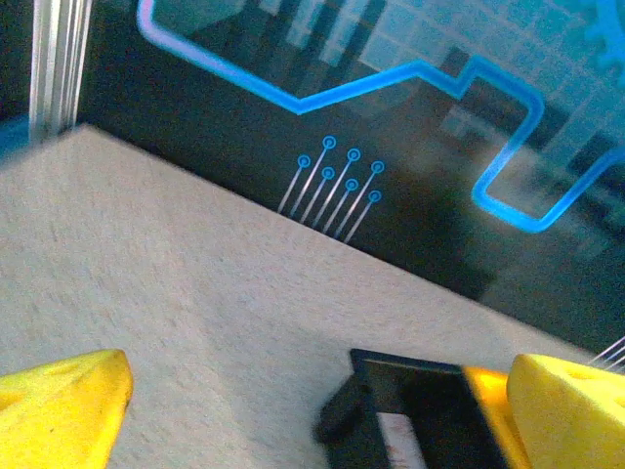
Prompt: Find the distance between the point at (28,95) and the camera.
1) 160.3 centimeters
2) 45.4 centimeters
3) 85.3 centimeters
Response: 2)

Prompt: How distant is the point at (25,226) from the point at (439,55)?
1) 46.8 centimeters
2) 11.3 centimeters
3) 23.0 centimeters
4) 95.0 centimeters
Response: 1)

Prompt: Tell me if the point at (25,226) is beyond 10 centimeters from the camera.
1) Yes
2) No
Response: 1)

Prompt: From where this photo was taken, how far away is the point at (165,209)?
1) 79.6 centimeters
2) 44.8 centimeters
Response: 2)

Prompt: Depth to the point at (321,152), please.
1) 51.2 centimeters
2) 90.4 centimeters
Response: 1)

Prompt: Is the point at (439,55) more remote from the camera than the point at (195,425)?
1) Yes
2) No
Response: 1)

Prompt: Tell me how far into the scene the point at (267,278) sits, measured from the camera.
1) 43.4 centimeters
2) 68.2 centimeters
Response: 1)

